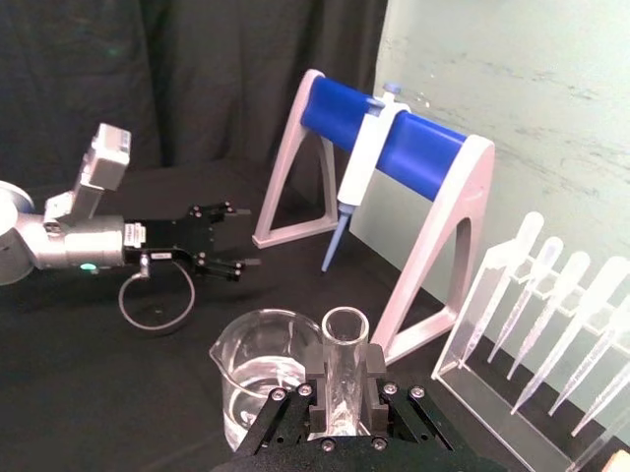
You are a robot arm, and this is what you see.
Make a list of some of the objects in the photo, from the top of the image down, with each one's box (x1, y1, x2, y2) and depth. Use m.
1. blue white pipette stand: [252, 70, 494, 364]; 0.474 m
2. white blue micropipette: [321, 84, 410, 272]; 0.414 m
3. white blue micropipette: [458, 211, 544, 368]; 0.333 m
4. white blue micropipette: [487, 237, 563, 363]; 0.326 m
5. clear acrylic pipette rack: [432, 238, 630, 472]; 0.398 m
6. clear plastic transfer pipette: [507, 252, 591, 380]; 0.318 m
7. white blue micropipette: [511, 257, 629, 414]; 0.287 m
8. white blue micropipette: [548, 296, 630, 415]; 0.298 m
9. clear glass beaker: [210, 309, 322, 450]; 0.383 m

